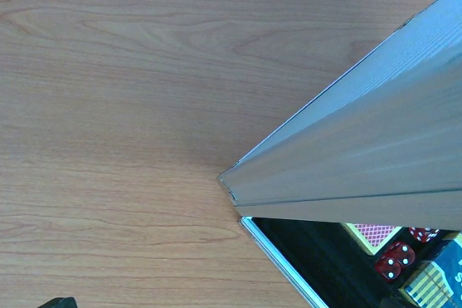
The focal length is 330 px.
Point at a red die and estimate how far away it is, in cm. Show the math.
Location: (423, 236)
Opposite edges: (411, 234), (435, 235)
Size in the image = √((435 - 411)² + (235 - 234)²) = 24 px
Physical size ≈ 1.9 cm
Distance = focal length · physical size / size in the image = 330 · 1.9 / 24 = 26.1 cm
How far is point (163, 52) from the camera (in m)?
0.28
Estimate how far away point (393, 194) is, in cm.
8.0
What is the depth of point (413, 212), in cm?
7.7
